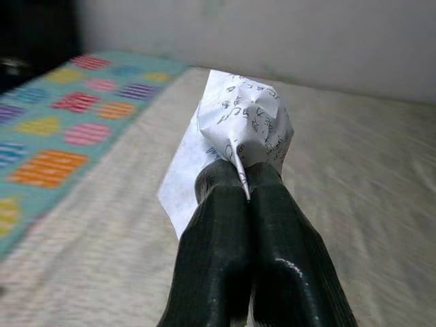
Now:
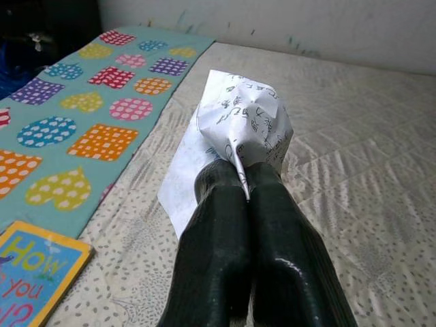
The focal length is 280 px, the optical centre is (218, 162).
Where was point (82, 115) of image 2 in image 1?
[35, 140]
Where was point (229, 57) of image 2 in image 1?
[201, 82]
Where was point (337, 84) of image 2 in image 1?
[307, 109]
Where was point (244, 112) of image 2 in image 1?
moved
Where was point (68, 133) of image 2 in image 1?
[15, 158]
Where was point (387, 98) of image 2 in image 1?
[356, 124]
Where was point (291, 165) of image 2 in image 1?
hidden
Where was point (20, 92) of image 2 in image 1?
out of view
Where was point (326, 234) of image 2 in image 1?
hidden
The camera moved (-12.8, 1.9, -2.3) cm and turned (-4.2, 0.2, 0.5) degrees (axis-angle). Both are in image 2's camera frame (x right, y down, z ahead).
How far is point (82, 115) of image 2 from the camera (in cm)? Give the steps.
Same point in image 1: (35, 140)
Lens distortion: small
With the camera's turn undone = (35, 140) rotated by (4.2, -0.2, -0.5) degrees = (32, 121)
Parallax in x = 32 - 82 = -50 px
Pixels from centre = 32 - 218 = -186 px
Depth = (focal length · move right - pixels from centre · move ahead) / parallax = (280 · (-12.8) - (-186) · (-2.3)) / (-50) = (-3584 - 427.8) / (-50) = -4011.8 / (-50) = 80.2 cm
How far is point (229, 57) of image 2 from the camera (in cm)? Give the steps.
Same point in image 1: (201, 82)
Lens distortion: small
With the camera's turn undone = (201, 82) rotated by (4.2, -0.2, -0.5) degrees = (199, 59)
Parallax in x = 199 - 229 = -30 px
Pixels from centre = 199 - 218 = -19 px
Depth = (focal length · move right - pixels from centre · move ahead) / parallax = (280 · (-12.8) - (-19) · (-2.3)) / (-30) = (-3584 - 43.7) / (-30) = -3627.7 / (-30) = 120.9 cm
